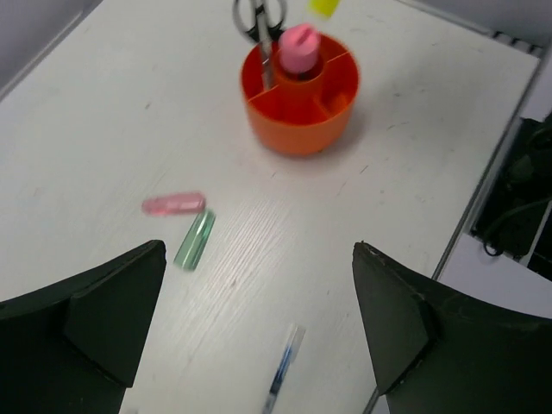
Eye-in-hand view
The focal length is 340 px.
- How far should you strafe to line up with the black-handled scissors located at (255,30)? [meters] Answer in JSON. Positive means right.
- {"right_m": -0.015}
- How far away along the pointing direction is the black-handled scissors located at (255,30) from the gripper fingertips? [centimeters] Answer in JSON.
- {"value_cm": 36.4}
